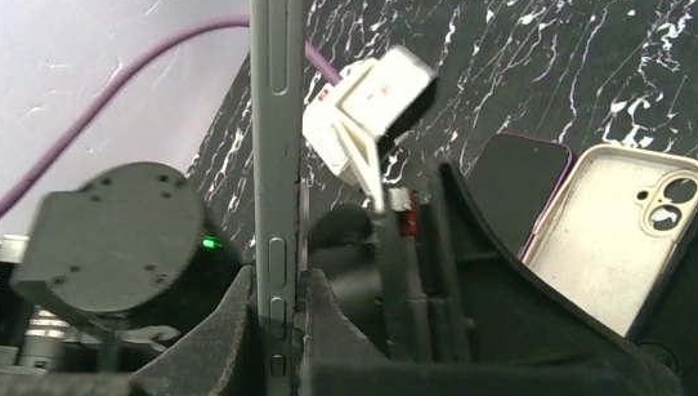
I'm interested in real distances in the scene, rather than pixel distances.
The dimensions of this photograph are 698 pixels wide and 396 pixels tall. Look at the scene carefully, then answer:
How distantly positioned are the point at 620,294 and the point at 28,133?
67.3 cm

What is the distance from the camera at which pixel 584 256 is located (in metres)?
0.338

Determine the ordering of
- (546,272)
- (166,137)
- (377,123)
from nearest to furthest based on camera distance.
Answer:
(377,123)
(546,272)
(166,137)

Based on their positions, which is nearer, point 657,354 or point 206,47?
point 657,354

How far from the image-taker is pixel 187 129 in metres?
0.796

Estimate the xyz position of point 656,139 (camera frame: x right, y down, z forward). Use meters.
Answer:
(0.182, -0.034, 0.343)

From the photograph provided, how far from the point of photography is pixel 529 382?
0.034 m

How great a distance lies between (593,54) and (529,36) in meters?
0.061

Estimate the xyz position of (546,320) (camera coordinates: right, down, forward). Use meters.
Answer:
(0.071, 0.044, 0.203)

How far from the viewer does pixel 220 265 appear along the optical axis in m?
0.183

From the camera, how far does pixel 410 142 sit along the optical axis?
0.490m

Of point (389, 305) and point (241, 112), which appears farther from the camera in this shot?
point (241, 112)

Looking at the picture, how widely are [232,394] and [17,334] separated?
0.215 meters

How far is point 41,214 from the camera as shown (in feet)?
0.603

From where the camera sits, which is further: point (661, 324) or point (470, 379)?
point (661, 324)

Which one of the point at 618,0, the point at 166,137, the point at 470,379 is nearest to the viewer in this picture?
the point at 470,379

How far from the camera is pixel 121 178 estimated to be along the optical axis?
18.7cm

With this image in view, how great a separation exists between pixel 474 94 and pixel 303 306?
38.1 centimetres

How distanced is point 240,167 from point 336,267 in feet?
1.525

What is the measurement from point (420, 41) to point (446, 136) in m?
0.124

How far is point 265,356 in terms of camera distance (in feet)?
0.324

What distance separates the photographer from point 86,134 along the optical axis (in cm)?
71.8

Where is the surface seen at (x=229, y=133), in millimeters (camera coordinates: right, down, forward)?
(-159, -85, 735)
